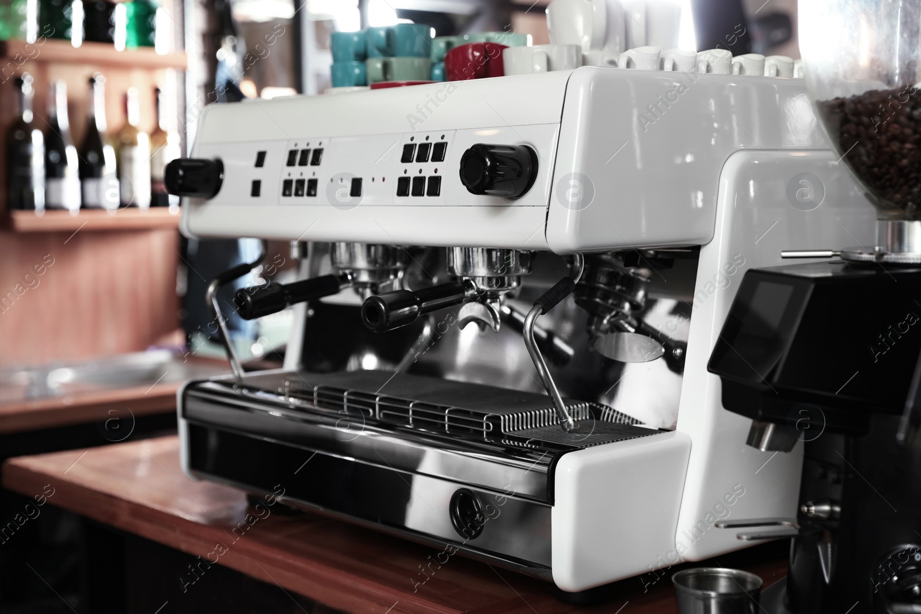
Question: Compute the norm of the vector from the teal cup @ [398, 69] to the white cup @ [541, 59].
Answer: 0.25 metres

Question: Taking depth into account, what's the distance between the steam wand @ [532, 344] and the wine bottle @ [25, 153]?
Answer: Roughly 2.09 metres in a straight line.

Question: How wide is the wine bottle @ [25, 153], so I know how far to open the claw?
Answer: Approximately 0.08 metres.

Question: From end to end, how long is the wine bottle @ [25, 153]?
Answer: It's about 0.30 metres long.

